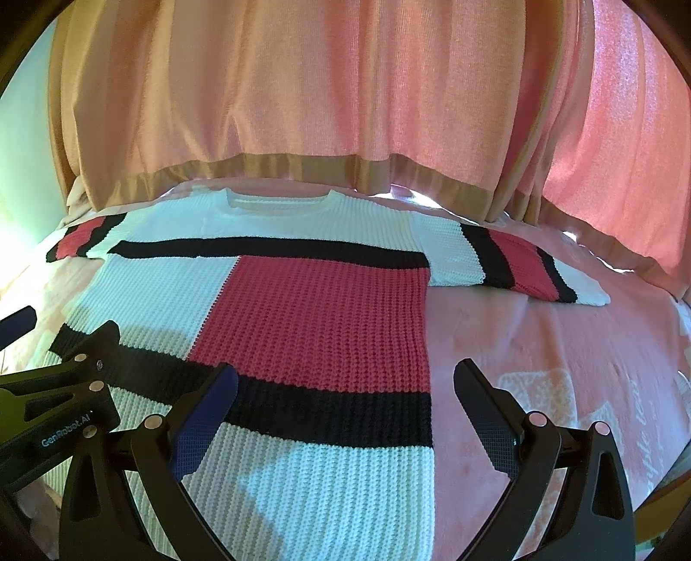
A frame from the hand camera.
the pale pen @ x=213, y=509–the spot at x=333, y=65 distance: Not in this picture
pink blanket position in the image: x=540, y=345
